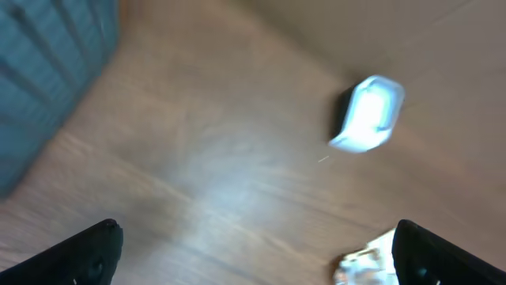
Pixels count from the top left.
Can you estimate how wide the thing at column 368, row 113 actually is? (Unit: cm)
12.0
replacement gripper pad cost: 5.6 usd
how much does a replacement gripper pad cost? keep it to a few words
5.6 usd
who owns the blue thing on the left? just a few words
can't tell from the photo
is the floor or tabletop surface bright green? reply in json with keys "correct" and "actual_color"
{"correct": false, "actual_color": "brown"}
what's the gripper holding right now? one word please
nothing
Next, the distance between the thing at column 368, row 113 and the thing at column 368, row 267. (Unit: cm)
29.4
